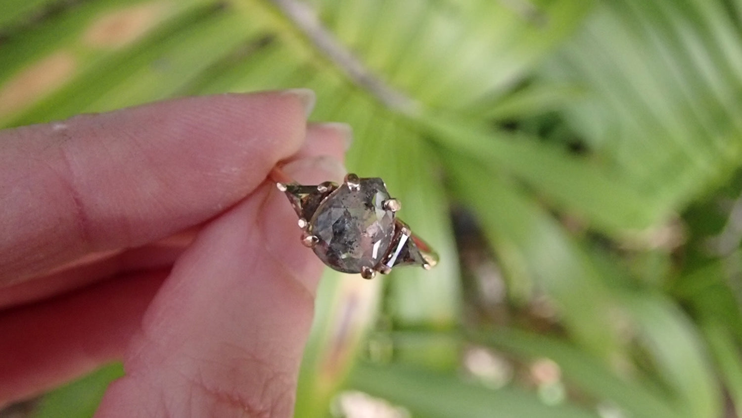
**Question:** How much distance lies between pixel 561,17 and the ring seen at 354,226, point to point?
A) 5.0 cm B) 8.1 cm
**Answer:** A

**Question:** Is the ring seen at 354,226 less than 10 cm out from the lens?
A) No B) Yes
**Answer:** B

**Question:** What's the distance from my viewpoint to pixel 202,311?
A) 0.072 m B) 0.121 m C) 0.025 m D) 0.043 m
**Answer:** A

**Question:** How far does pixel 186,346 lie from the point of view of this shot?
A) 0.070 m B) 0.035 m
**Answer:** A

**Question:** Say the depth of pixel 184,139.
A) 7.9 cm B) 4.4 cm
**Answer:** A

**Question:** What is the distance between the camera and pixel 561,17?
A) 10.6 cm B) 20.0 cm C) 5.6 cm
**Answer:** A

